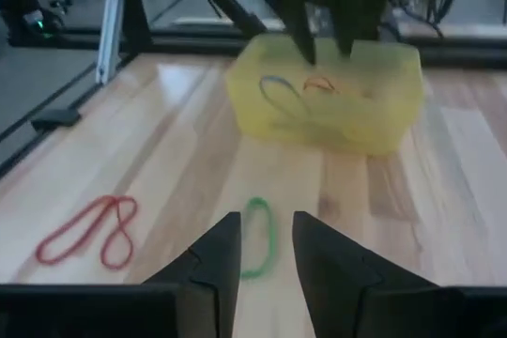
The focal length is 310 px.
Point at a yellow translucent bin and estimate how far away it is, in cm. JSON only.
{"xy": [343, 103], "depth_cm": 28.3}
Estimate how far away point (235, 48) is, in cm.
48.2
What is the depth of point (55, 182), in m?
0.30
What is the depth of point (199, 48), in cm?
50.3
